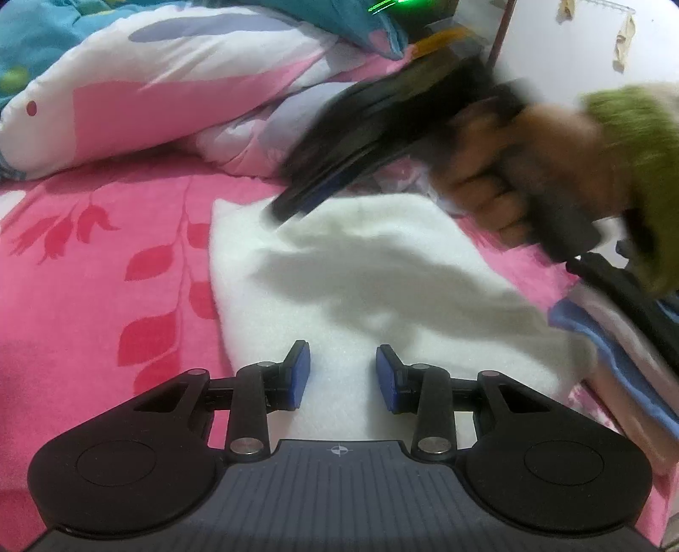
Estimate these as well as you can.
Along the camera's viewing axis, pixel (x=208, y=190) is 0.36 m out.
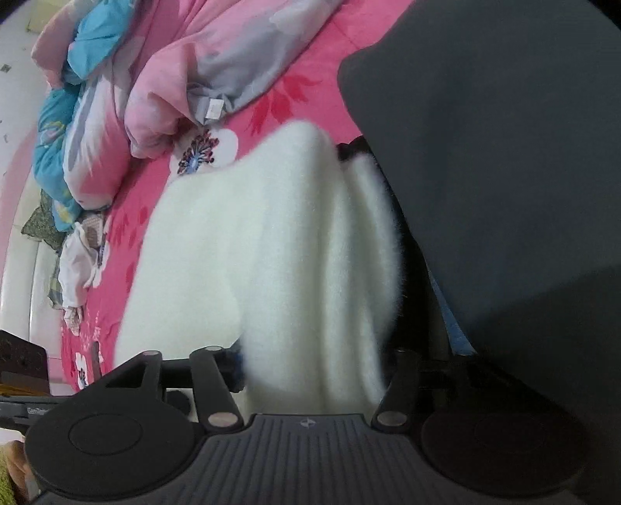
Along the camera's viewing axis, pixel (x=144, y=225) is 0.58 m out.
